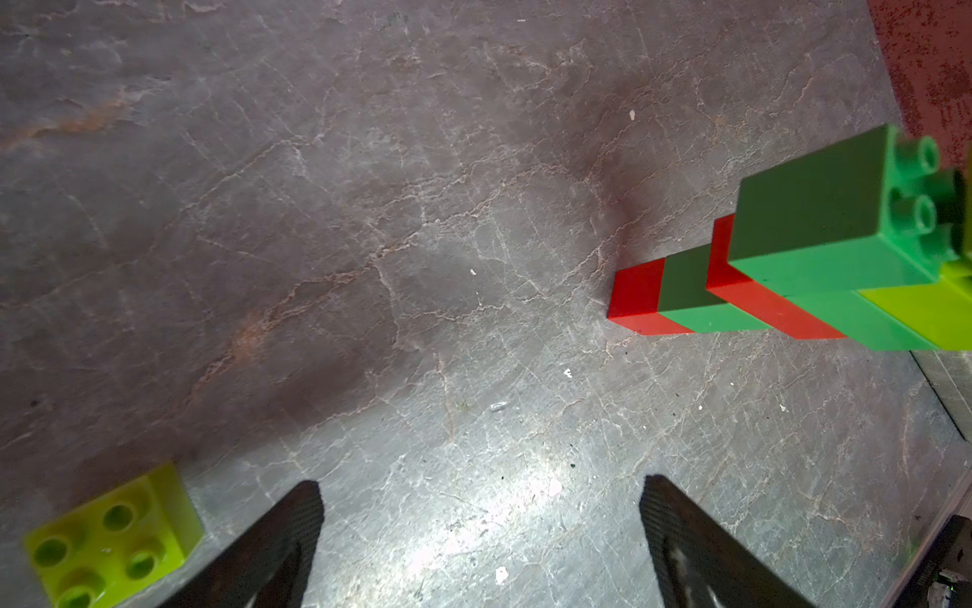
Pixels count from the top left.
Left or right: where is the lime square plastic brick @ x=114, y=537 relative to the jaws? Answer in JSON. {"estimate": "left"}
